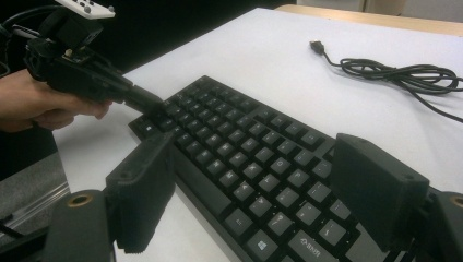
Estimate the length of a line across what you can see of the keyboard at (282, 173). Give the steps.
Physical size ~ 12.5 cm
Endpoints: (216, 229), (328, 136)
Apparent size = sqrt((328 - 216)**2 + (229 - 136)**2) = 146 px
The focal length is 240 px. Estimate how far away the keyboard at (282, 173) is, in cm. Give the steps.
Distance from the camera = focal length * physical size / apparent size = 240 * 12.5 / 146 = 20.5 cm
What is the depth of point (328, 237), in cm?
15.3
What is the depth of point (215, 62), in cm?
40.8
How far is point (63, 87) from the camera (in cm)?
23.9
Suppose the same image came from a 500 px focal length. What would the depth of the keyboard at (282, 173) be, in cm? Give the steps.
Distance from the camera = focal length * physical size / apparent size = 500 * 12.5 / 146 = 42.8 cm
